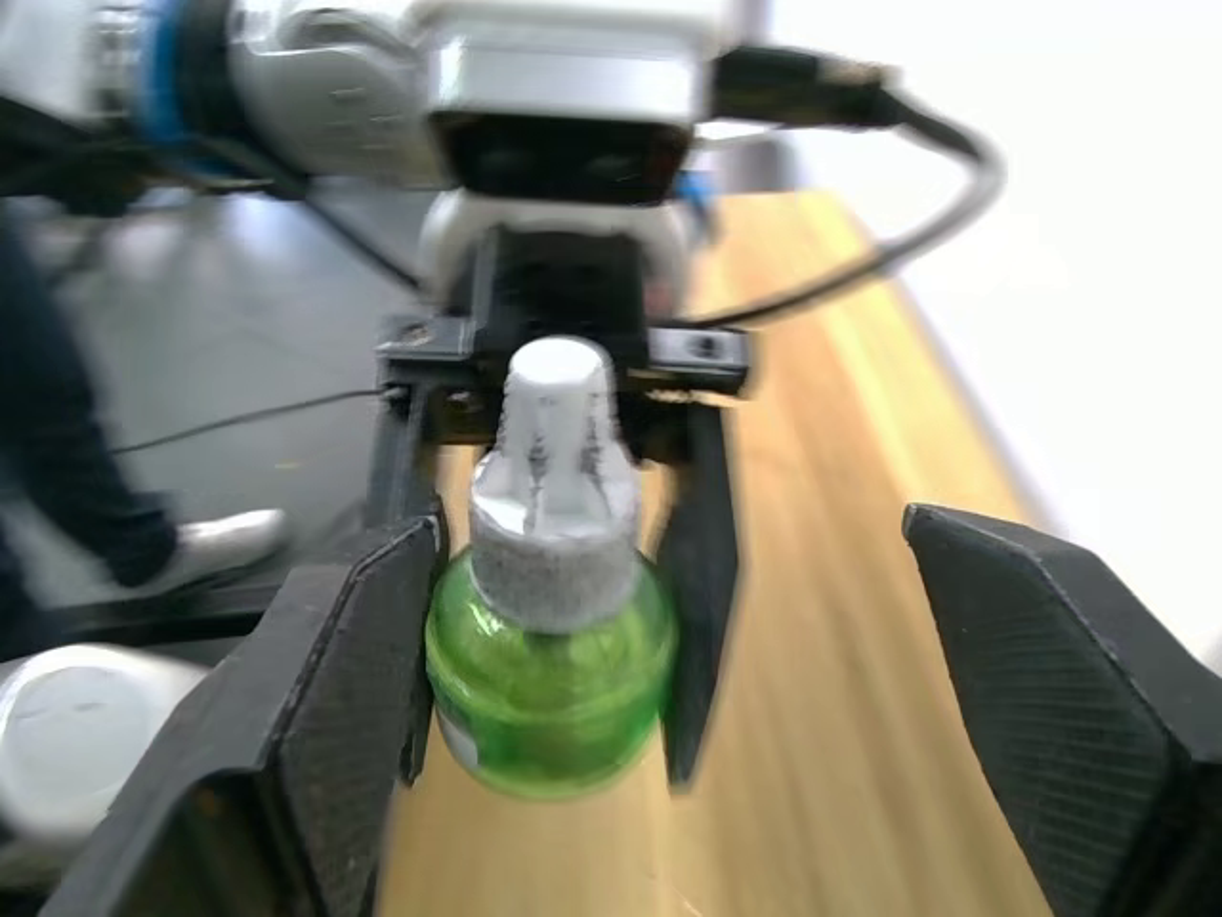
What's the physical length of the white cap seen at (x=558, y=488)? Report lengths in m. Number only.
0.04
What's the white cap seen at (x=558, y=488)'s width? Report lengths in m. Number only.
0.02
